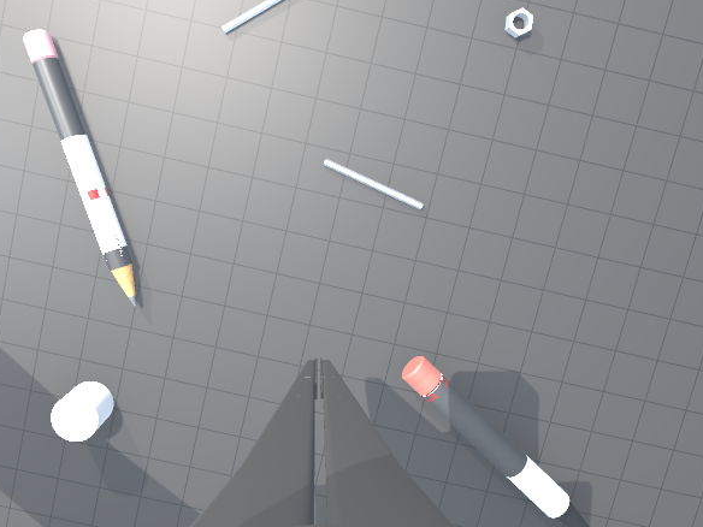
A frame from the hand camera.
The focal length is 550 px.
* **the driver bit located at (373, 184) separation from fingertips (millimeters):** 100
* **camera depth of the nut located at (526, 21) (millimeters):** 229
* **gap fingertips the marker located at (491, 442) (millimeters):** 120
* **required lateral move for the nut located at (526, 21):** right
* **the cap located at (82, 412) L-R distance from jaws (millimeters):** 101 to the left
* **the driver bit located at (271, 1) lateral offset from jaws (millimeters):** 19 to the left
